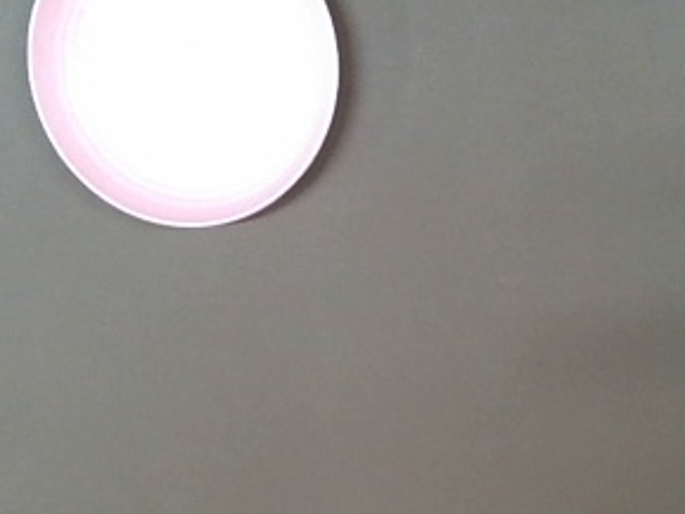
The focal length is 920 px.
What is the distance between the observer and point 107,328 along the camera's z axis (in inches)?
25.83

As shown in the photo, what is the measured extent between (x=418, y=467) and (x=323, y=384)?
0.299ft

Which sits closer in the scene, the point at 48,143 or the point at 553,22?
the point at 553,22

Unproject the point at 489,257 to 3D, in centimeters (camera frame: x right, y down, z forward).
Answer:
(9.8, 0.1, 61.4)

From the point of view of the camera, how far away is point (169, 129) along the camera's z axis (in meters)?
0.615

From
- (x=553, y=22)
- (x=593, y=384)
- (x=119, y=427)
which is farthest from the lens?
(x=119, y=427)

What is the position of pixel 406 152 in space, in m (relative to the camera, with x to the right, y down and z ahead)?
(0.042, -0.067, 0.608)

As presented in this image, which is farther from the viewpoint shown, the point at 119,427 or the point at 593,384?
the point at 119,427

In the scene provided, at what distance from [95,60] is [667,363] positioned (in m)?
0.427

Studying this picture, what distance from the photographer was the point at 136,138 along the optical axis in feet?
2.028

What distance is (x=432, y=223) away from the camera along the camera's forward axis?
0.615m

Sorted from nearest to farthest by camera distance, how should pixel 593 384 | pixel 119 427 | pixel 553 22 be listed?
pixel 553 22
pixel 593 384
pixel 119 427

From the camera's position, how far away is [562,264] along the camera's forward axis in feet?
1.998

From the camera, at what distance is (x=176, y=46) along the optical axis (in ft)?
1.989

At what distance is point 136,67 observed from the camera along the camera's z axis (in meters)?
0.611

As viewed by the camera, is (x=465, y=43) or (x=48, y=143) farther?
(x=48, y=143)

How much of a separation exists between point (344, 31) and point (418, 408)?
25.6 centimetres

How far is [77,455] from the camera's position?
0.679 m

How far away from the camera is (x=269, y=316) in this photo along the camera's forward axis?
2.100 feet

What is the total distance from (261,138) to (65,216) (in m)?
0.150

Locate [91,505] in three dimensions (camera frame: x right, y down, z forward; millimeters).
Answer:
(-189, 188, 685)

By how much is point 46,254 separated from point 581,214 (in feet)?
1.203

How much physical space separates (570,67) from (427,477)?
0.296 metres
